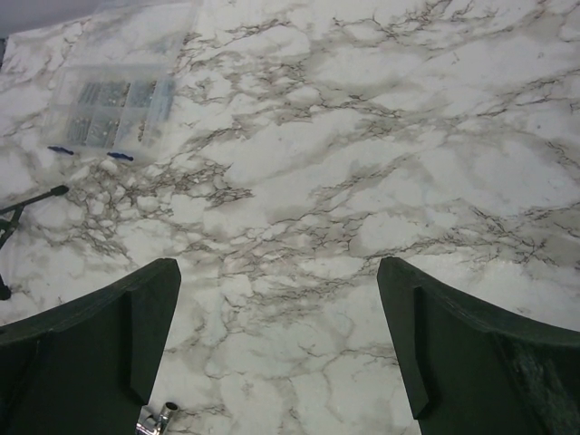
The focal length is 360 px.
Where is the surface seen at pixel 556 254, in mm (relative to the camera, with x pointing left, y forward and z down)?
(-265, 352, 35)

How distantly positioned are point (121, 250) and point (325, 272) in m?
0.299

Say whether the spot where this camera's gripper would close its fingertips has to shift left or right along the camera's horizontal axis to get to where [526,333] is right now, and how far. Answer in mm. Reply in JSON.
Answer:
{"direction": "right", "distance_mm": 51}

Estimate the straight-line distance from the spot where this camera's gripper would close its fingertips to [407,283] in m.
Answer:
0.055

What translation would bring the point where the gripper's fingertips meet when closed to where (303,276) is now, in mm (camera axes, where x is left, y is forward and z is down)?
(-19, 275, 49)

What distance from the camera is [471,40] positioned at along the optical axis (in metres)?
0.418

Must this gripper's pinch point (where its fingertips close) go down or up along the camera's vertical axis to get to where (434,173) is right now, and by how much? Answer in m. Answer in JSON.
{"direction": "up", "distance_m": 0.072}

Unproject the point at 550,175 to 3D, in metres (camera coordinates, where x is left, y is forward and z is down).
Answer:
(-0.269, 0.367, -0.046)

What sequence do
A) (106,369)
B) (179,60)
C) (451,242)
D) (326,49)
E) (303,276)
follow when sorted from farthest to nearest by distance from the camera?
1. (179,60)
2. (326,49)
3. (303,276)
4. (451,242)
5. (106,369)

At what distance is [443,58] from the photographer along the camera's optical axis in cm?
42.3

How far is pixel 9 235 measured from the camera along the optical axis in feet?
1.838

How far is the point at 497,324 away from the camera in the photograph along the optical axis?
7.6 cm

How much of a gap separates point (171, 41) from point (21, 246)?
0.409 metres

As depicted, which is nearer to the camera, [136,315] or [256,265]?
[136,315]

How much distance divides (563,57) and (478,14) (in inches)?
4.23

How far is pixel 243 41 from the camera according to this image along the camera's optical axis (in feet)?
1.690

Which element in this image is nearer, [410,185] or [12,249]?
[410,185]

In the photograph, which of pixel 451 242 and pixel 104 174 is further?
pixel 104 174

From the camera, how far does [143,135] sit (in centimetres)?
52.5

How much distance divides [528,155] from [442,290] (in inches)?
14.06

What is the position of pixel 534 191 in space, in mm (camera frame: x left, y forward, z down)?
(-253, 368, -29)

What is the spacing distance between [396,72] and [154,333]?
0.424 metres

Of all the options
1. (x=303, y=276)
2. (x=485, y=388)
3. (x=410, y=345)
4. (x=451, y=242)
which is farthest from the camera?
(x=303, y=276)

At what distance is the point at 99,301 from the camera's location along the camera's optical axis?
0.095 m

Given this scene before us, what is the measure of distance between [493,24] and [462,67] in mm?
63

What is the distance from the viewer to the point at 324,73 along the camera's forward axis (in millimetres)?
466

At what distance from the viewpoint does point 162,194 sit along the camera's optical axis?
0.506 m
